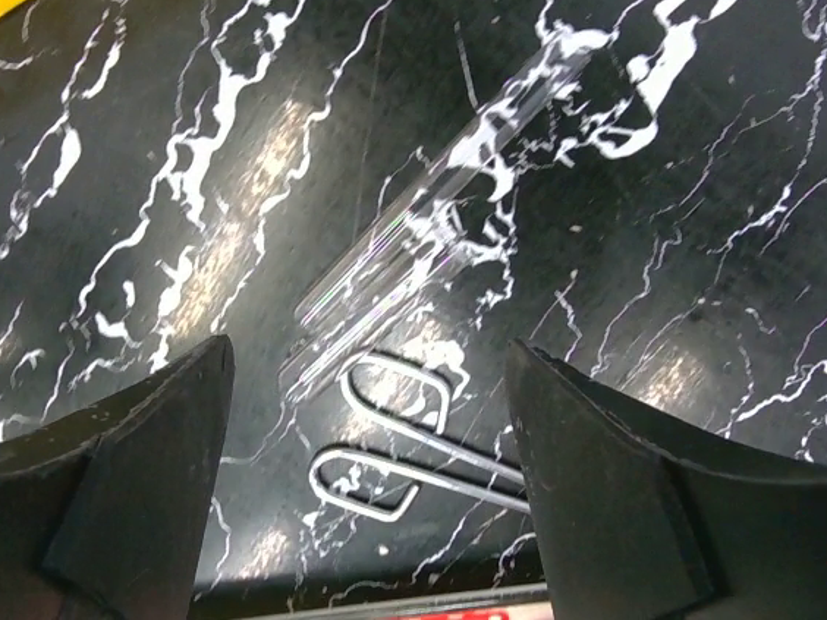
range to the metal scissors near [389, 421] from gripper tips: 11 cm
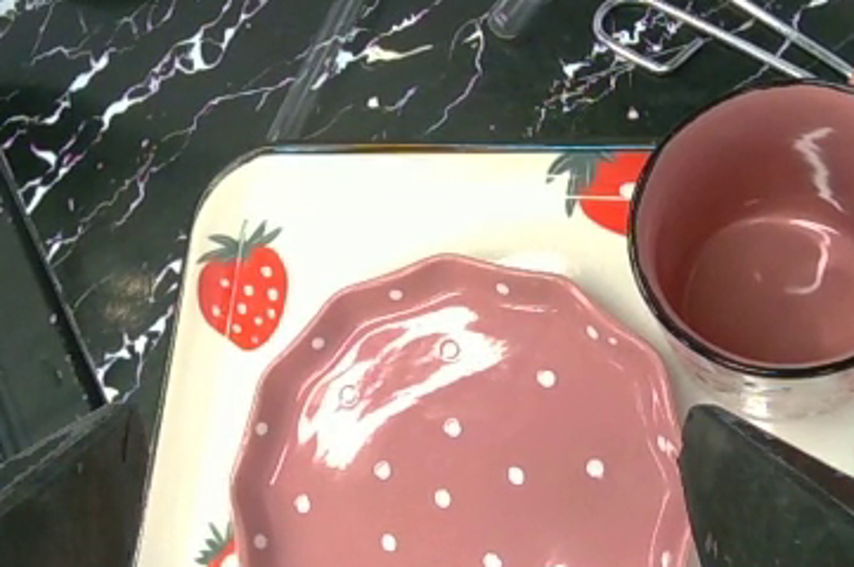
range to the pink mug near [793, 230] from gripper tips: 26 cm
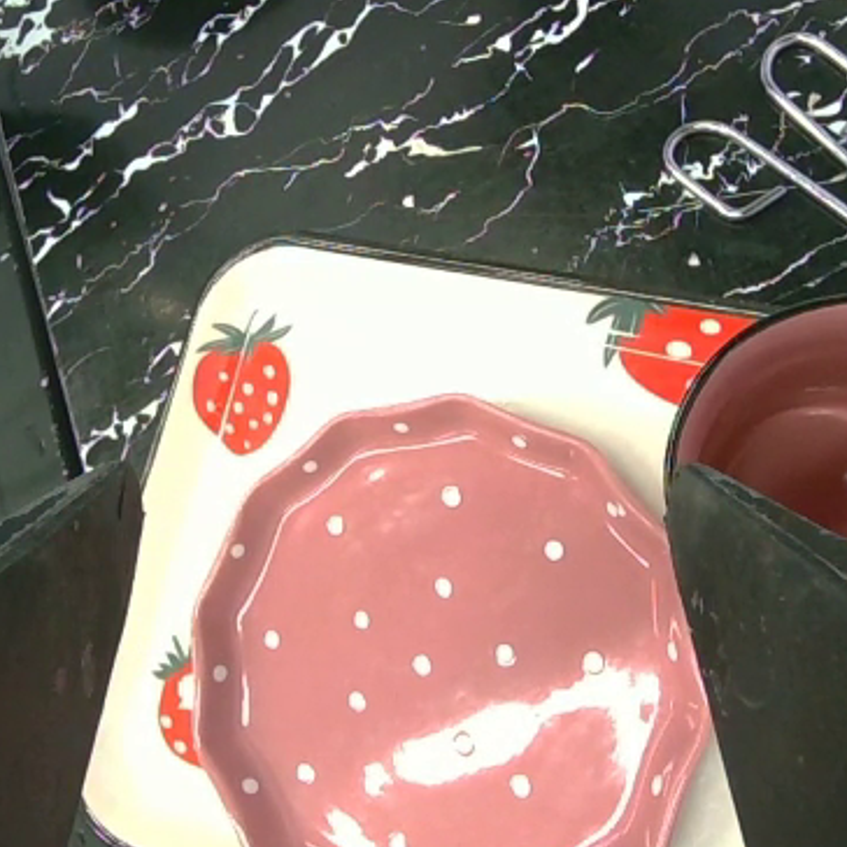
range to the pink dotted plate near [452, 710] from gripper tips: 21 cm
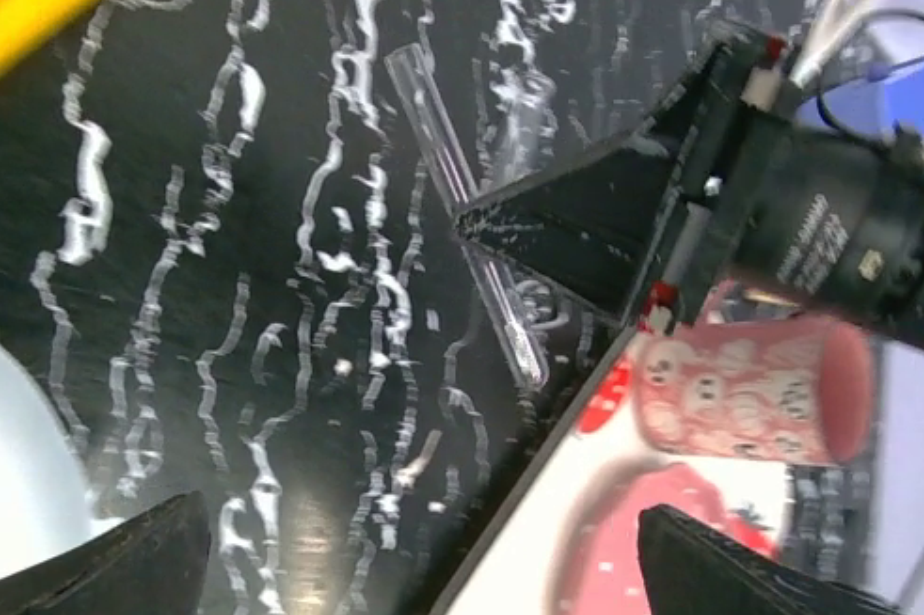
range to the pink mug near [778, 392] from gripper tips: 32 cm
